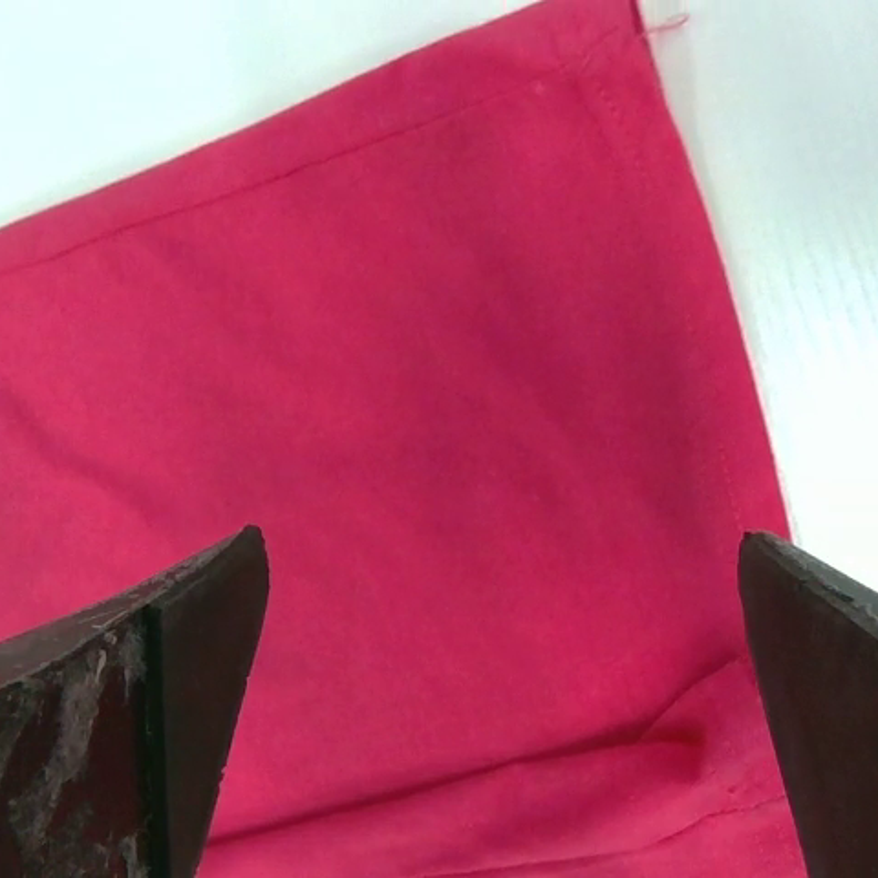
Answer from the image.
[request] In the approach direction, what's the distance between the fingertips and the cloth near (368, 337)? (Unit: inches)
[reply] Still 3.6 inches.
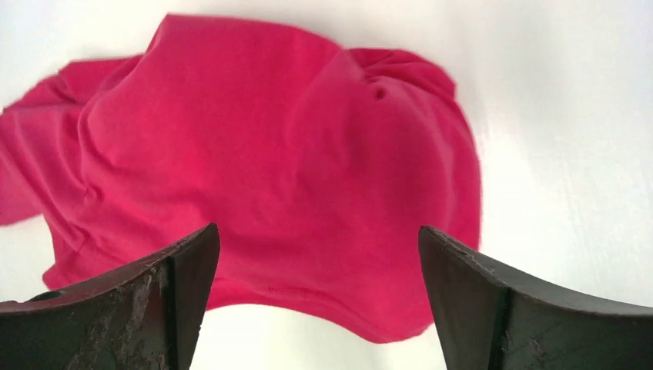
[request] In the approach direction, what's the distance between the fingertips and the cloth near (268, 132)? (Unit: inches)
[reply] Still 5.2 inches.
